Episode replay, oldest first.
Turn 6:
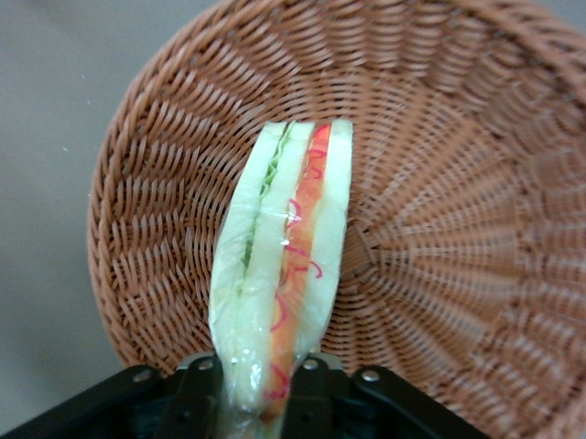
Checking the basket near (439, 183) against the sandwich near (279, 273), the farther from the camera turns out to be the basket.
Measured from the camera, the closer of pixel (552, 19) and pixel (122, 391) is pixel (122, 391).
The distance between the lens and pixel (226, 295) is 12.9cm.
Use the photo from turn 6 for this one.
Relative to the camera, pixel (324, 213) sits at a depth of 14.5cm.
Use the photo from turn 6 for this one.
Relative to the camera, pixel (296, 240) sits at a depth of 13.8cm.
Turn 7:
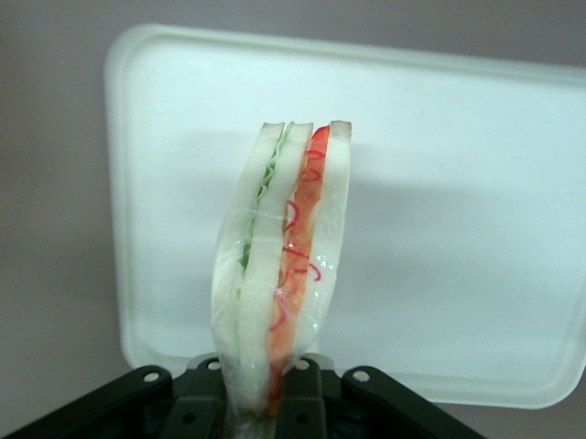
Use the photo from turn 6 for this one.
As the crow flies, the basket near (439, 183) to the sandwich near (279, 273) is 12.5cm.
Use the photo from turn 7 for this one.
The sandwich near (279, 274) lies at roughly 12.1cm from the camera.
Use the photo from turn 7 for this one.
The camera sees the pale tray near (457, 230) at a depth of 26.9cm.
